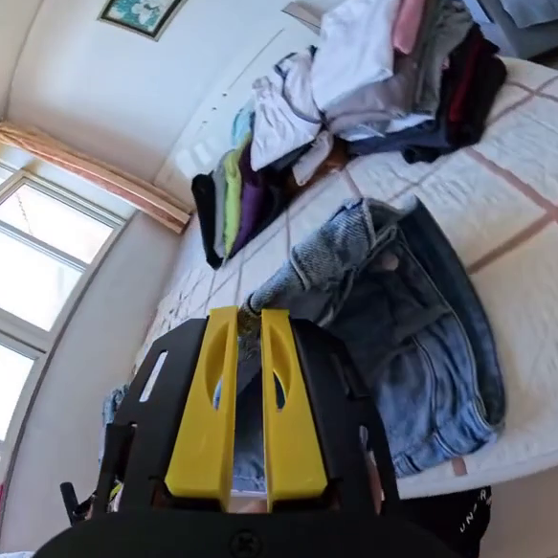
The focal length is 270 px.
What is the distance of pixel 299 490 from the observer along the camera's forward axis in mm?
51

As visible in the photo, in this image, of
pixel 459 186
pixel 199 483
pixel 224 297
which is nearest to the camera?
pixel 199 483

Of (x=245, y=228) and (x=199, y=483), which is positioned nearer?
(x=199, y=483)

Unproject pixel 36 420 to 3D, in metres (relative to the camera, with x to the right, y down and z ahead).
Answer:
(-1.236, 0.641, 0.876)

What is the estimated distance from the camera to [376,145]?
0.50m

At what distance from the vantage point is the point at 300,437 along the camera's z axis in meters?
0.06

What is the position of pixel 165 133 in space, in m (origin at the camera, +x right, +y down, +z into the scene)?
(-0.841, -1.187, 1.899)

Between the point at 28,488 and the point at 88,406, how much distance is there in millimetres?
566

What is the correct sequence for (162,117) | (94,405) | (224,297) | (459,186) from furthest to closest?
(162,117) > (94,405) > (224,297) > (459,186)

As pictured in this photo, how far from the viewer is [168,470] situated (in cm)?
5.1

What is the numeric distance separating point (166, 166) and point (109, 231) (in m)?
0.70

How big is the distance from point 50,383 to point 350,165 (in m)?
1.63

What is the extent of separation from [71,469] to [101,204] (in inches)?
77.85

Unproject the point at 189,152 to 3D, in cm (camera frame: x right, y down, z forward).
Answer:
(-66.8, -103.0, 200.2)

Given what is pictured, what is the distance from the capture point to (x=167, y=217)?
6.705 feet

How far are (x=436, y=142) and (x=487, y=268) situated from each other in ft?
0.78

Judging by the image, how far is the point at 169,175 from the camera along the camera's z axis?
209.9 centimetres

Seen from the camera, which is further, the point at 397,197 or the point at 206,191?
the point at 206,191

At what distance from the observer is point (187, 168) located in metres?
2.07

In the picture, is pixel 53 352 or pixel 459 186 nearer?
pixel 459 186

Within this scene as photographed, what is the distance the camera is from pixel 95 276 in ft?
5.01

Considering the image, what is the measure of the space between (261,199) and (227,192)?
9.9 centimetres

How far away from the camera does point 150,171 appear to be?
2.09 metres
